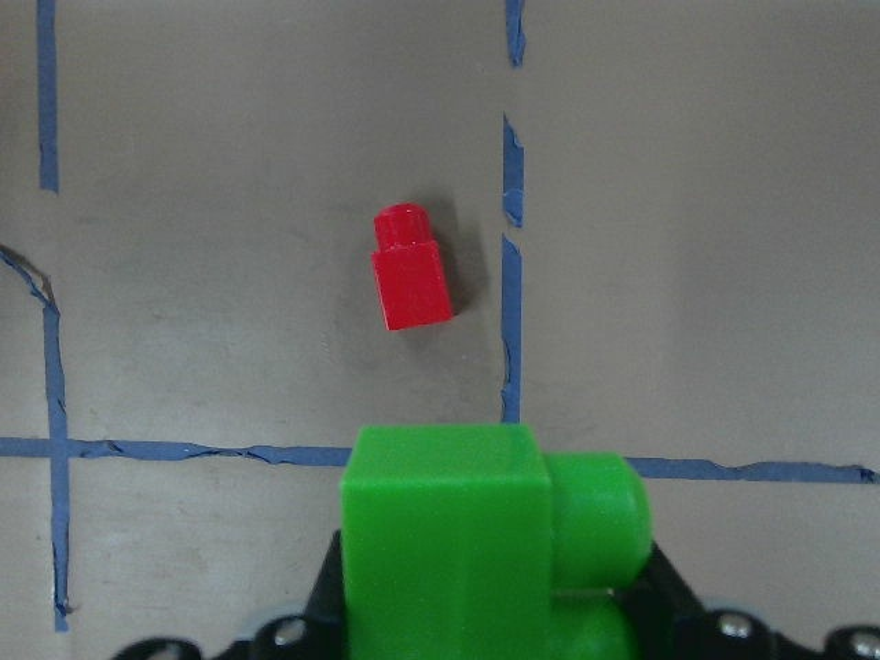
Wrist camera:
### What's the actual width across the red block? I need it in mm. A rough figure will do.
30 millimetres.

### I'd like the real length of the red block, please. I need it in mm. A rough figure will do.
56 millimetres.

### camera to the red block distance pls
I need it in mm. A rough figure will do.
291 millimetres.

